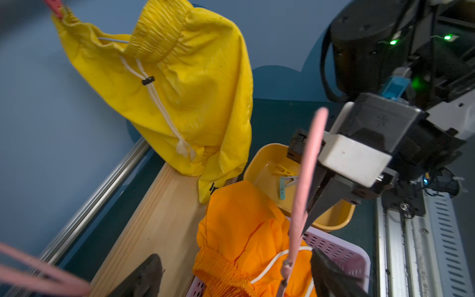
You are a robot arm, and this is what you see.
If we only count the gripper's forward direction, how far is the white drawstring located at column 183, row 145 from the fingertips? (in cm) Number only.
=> 30.9
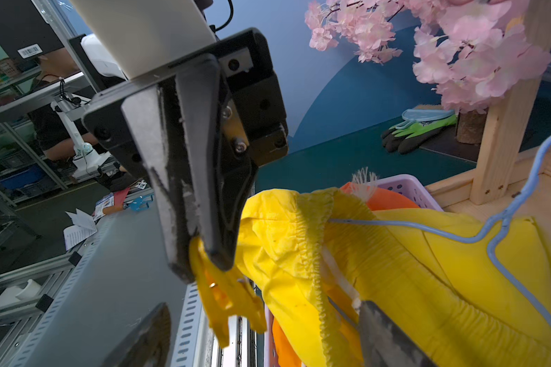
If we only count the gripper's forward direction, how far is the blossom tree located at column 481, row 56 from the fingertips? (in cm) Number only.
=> 20.9
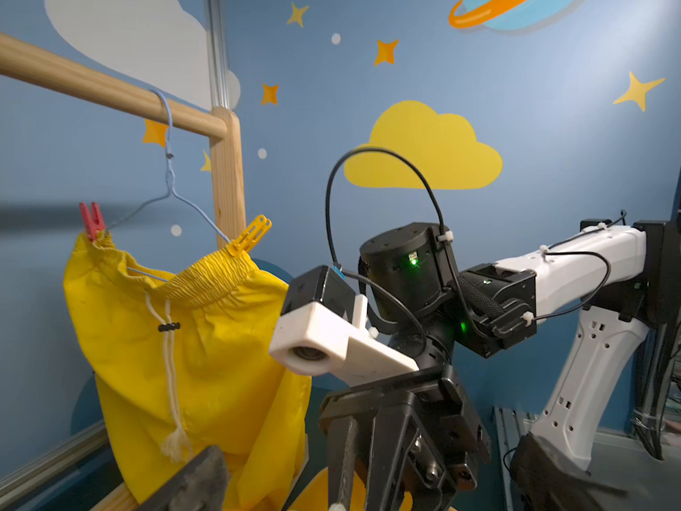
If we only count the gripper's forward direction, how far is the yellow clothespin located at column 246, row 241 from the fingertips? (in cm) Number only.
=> 26.4
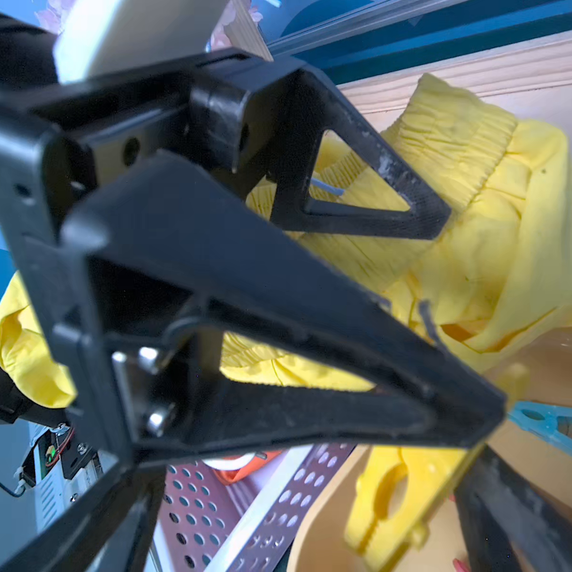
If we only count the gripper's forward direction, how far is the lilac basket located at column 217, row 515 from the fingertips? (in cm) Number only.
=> 8.6
